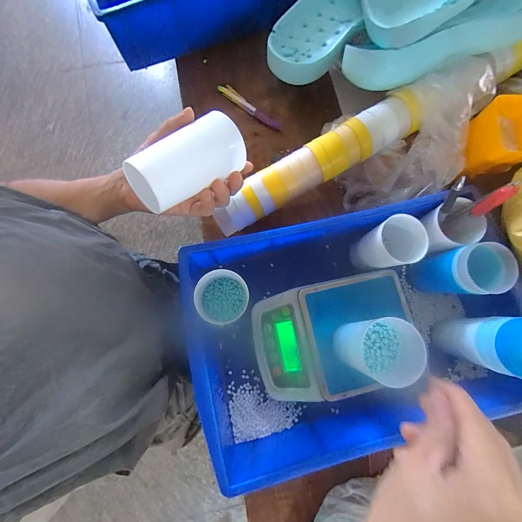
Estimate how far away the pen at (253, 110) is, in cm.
48.2
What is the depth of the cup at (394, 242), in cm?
38.6
